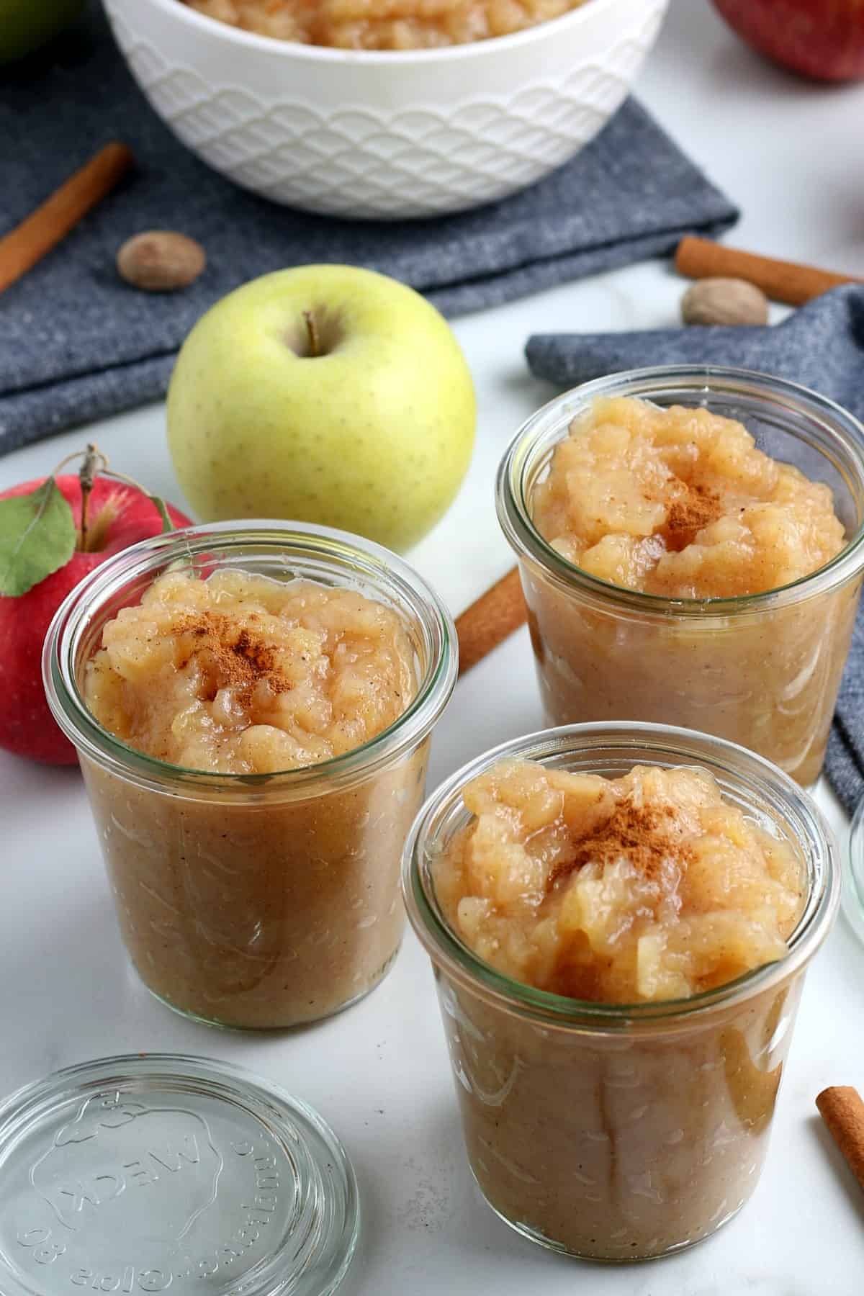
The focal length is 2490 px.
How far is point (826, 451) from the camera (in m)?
0.600
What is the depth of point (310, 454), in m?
0.644
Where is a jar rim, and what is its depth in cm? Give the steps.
Position in the image: (627, 748)
Endpoints: (406, 903), (833, 845)
Size in the image = sqrt((833 - 406)^2 + (903 - 845)^2) = 431 px
Real size ≈ 8.5 cm
Distance = focal length * real size / size in the image = 2490 * 8.5 / 431 = 49.1 cm
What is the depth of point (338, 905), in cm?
54.4
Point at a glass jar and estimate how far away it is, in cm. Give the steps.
Position in the image: (621, 1069)
Endpoints: (597, 1256), (651, 727)
Size in the image = sqrt((651 - 597)^2 + (1256 - 727)^2) = 532 px
Real size ≈ 10.4 cm
Distance = focal length * real size / size in the image = 2490 * 10.4 / 532 = 48.7 cm
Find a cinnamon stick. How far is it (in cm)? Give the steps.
Position in the image: (489, 620)
Endpoints: (459, 672), (518, 572)
Size in the image = sqrt((518 - 459)^2 + (672 - 572)^2) = 116 px
Real size ≈ 3.0 cm
Distance = focal length * real size / size in the image = 2490 * 3.0 / 116 = 64.4 cm
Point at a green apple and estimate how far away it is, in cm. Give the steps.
Position in the image: (324, 406)
Endpoints: (171, 388), (474, 424)
Size in the image = sqrt((474 - 171)^2 + (424 - 388)^2) = 305 px
Real size ≈ 8.0 cm
Distance = focal length * real size / size in the image = 2490 * 8.0 / 305 = 65.3 cm
